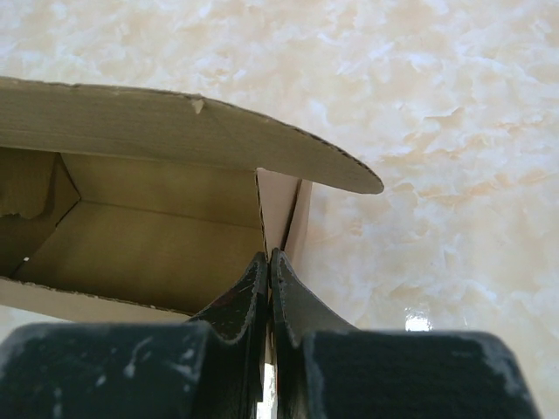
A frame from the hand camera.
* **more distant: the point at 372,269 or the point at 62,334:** the point at 372,269
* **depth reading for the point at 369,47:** 27.1 centimetres
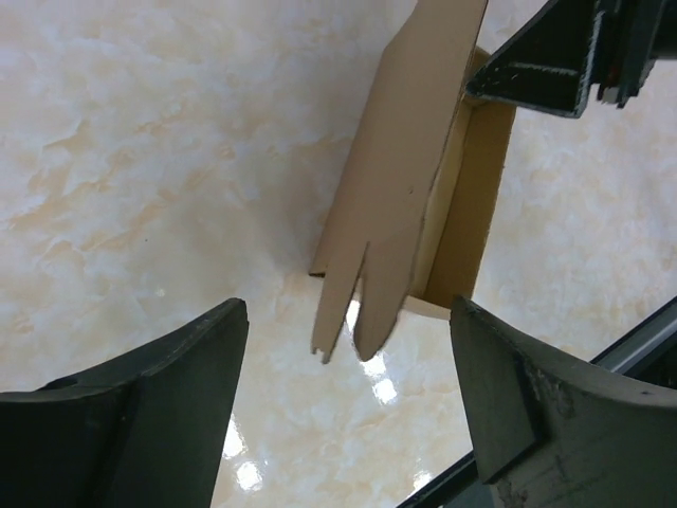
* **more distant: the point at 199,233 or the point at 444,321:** the point at 444,321
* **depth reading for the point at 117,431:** 6.8 centimetres
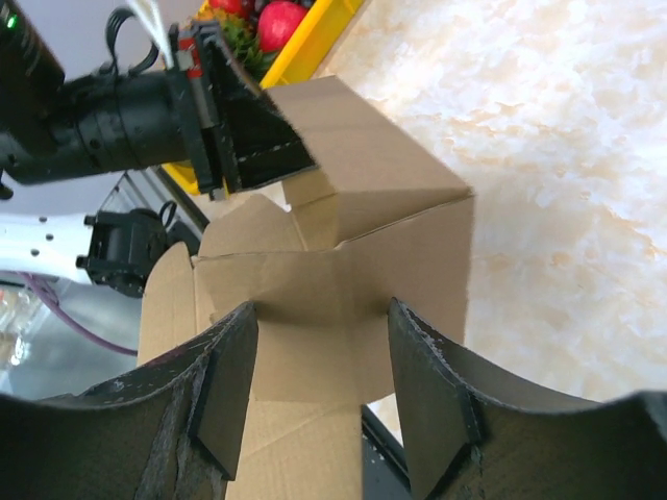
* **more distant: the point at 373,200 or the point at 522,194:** the point at 522,194
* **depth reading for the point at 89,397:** 6.5 centimetres
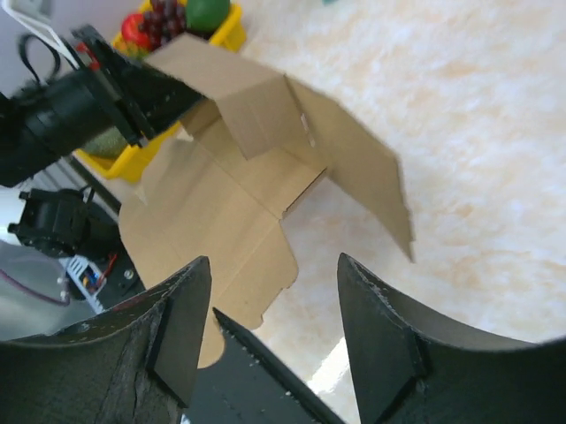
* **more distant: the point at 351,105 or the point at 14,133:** the point at 351,105
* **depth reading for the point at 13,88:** 63.1 centimetres
